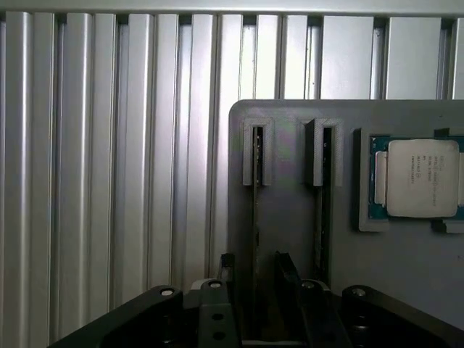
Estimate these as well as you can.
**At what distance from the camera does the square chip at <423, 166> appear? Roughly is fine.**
0.15 metres

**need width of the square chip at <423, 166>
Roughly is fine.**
0.04 metres

